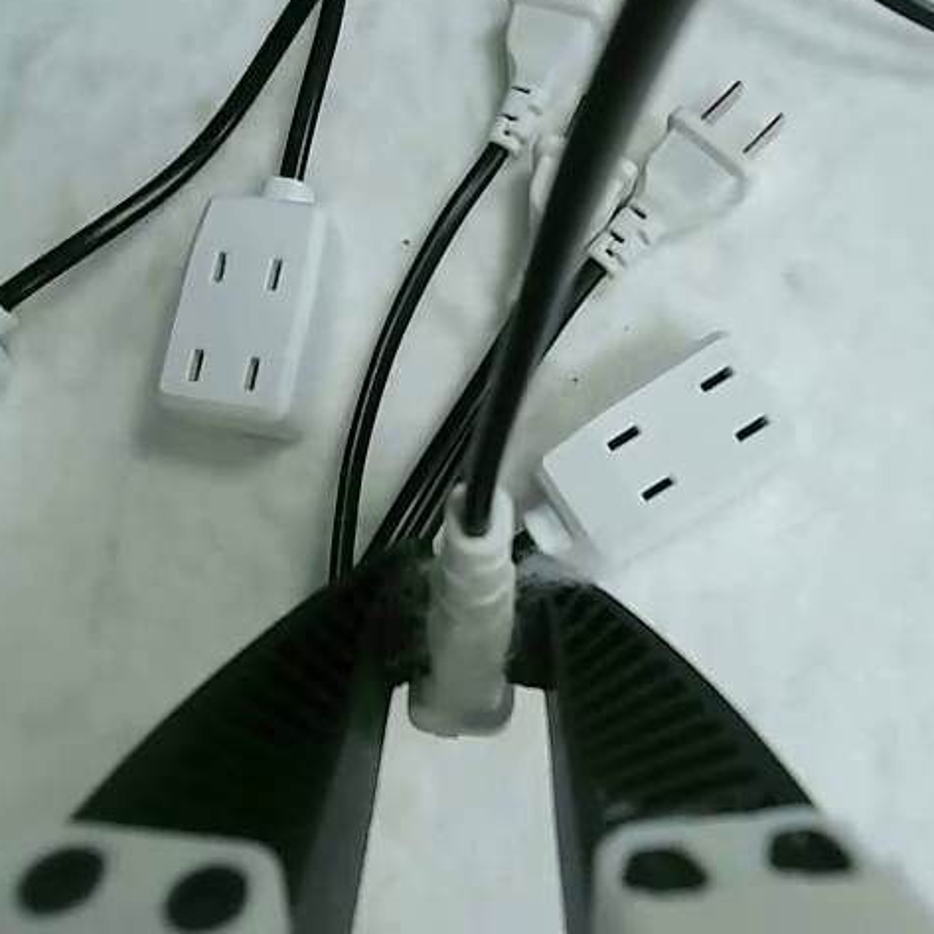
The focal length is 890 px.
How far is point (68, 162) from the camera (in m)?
0.218
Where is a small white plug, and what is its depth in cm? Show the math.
Pixel: (700, 168)
Edge pixels: (648, 161), (725, 209)
Apparent span = √((725 - 648)² + (209 - 161)²) = 91 px
Actual span ≈ 2.0 cm
Distance from the camera = focal length · actual span / apparent span = 890 · 2.0 / 91 = 19.6 cm
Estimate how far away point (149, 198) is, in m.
0.211
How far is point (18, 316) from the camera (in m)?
0.210
